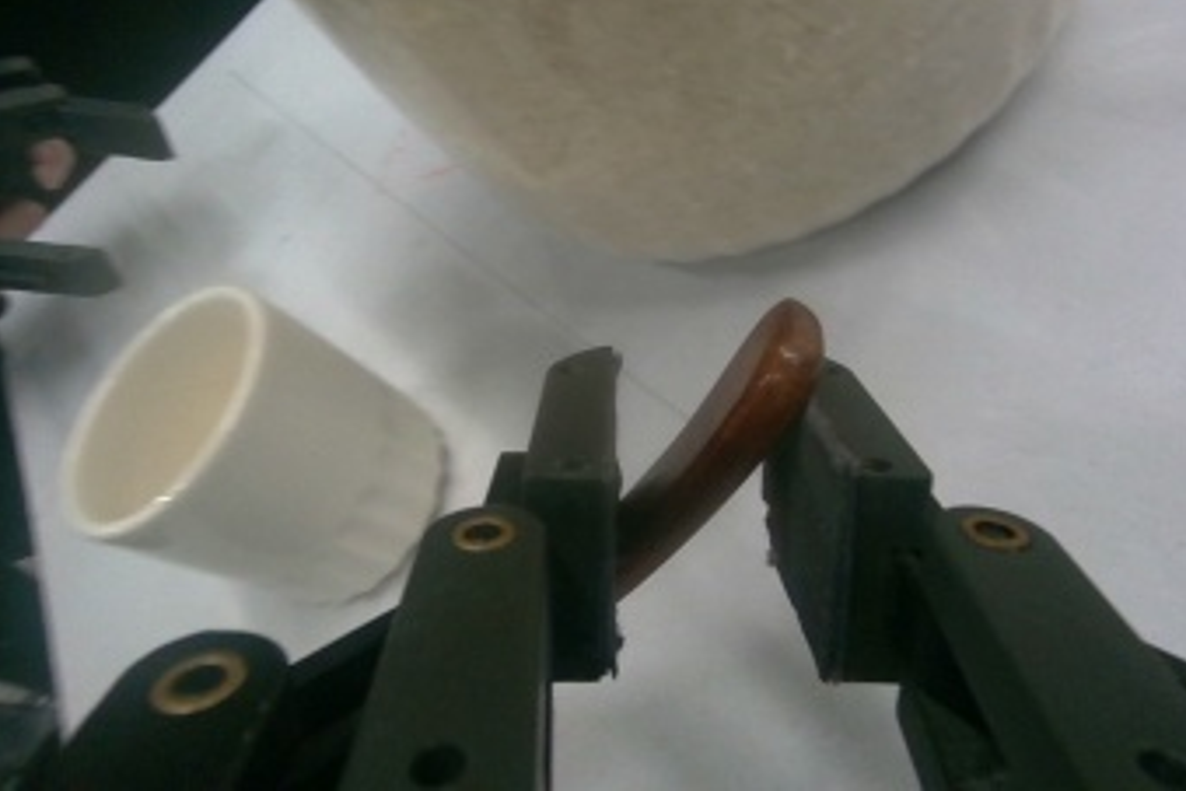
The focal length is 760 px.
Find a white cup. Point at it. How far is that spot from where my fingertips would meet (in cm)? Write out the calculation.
Where the fingertips would meet: pixel (685, 414), depth ≈ 11.2 cm
White cup: pixel (253, 456), depth ≈ 15.8 cm
Forward = object depth - fingertip depth = 15.8 - 11.2 = 4.6 cm
Right of the fingertips ≈ -8.6 cm
Down from the fingertips ≈ 1.2 cm
Distance = √(forward² + right² + down²) = √(4.6² + (-8.6)² + 1.2²) = 9.8 cm
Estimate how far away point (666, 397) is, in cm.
19.0
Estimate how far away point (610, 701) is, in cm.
16.0
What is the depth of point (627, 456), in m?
0.19
